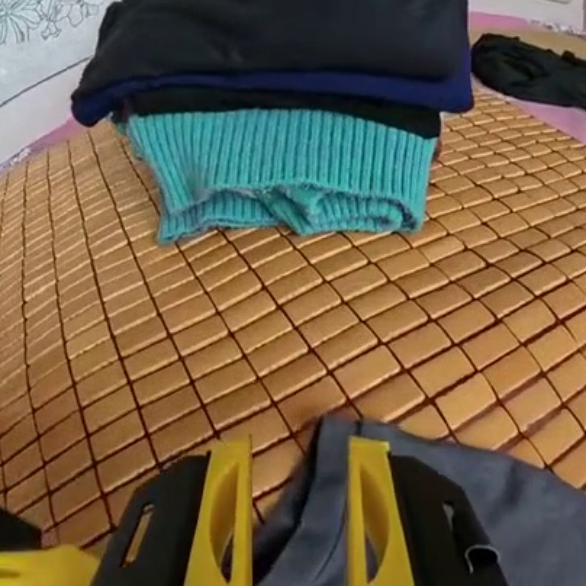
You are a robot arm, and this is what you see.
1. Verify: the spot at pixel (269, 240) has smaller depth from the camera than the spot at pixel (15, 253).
Yes.
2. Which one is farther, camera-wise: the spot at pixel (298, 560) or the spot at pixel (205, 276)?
The spot at pixel (205, 276).
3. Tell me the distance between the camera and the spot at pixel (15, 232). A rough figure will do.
45 cm.
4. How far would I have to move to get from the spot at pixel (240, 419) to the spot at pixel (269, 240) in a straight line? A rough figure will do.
The distance is about 16 cm.
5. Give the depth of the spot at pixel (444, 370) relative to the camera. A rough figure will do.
Its depth is about 23 cm.
